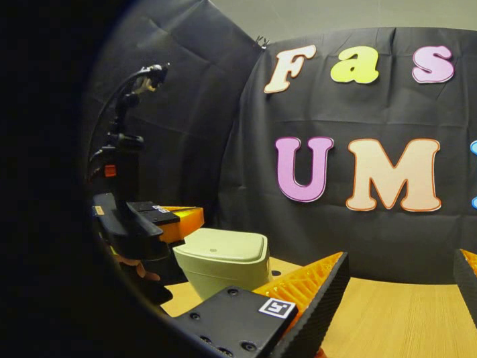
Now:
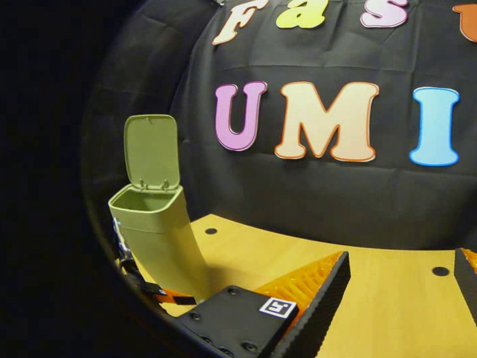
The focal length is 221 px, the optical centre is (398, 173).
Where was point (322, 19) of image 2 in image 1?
[376, 74]
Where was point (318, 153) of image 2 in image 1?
[388, 205]
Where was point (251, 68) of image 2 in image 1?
[313, 122]
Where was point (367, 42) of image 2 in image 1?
[422, 98]
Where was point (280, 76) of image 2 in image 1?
[344, 133]
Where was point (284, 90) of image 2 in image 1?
[351, 146]
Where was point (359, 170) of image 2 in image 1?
[426, 219]
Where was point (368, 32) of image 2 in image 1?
[422, 88]
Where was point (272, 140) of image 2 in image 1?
[341, 192]
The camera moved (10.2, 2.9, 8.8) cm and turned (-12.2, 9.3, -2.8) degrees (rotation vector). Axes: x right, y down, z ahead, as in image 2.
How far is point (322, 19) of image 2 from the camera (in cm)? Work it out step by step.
Match in image 1: (376, 74)
Lens distortion: too large to triangulate
Estimated depth ≈ 66.1 cm
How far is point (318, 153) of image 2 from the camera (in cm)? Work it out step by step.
Match in image 1: (388, 205)
Lens distortion: too large to triangulate
Estimated depth ≈ 69.5 cm
